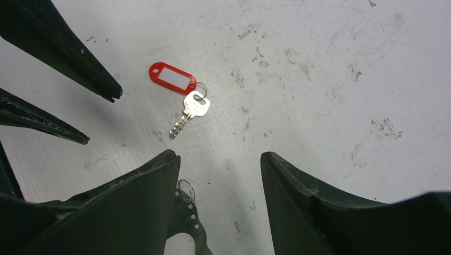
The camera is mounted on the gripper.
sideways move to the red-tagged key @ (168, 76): left by 5.2 cm
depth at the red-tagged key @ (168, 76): 23.0 cm
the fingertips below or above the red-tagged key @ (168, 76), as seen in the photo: below
